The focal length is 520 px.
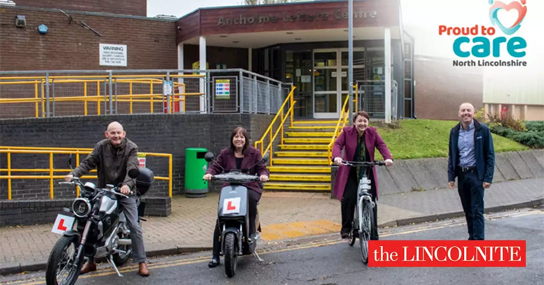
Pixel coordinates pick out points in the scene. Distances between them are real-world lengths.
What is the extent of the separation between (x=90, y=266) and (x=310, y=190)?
22.4ft

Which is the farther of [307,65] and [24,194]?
[307,65]

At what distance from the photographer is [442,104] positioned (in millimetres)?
30000

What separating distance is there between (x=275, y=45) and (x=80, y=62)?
7.21 meters

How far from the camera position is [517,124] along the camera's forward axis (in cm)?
1877

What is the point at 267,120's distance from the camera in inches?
559

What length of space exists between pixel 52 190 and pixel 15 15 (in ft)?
33.8

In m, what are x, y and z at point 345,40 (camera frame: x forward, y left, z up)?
(19.22, -2.70, 3.76)

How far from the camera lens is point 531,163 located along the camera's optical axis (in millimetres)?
15453

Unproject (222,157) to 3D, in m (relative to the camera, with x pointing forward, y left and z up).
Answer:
(6.34, 0.60, -0.18)

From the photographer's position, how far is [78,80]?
44.6 feet

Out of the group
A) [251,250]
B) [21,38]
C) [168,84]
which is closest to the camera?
[251,250]

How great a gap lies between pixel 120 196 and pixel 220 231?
3.89 feet

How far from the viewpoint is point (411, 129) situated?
16.6 metres

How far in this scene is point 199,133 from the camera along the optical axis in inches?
494

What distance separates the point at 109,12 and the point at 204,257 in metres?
16.6

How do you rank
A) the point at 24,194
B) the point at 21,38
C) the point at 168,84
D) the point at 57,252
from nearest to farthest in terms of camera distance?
1. the point at 57,252
2. the point at 24,194
3. the point at 168,84
4. the point at 21,38

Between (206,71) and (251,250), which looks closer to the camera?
(251,250)

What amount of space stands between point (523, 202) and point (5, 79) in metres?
13.3

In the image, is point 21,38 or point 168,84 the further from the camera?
point 21,38

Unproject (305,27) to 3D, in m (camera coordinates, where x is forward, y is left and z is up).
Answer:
(16.81, -1.07, 3.70)

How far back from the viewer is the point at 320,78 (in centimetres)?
1970

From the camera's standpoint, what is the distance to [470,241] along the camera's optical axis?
264 inches
